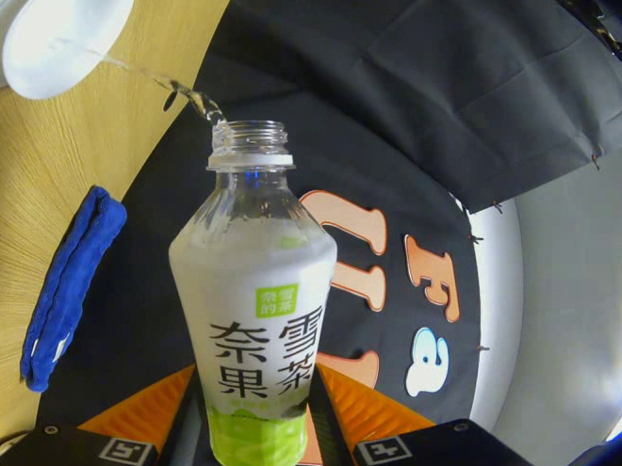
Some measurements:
**I'd like the distance from the camera to the spot at pixel (288, 59). (in centimetres) Just the number.**
75.0

**I'd like the distance from the camera to the spot at pixel (363, 329). (in centimetres) Just the number.**
64.0

**I'd like the distance from the camera to the spot at pixel (347, 136). (in centimetres) Just the number.**
86.4

**I'd like the distance from the camera to the spot at pixel (260, 311). (in centimetres) Just the number.**
7.8

**I'd like the distance from the camera to the spot at pixel (182, 73). (in centimetres) Just the number.**
44.4

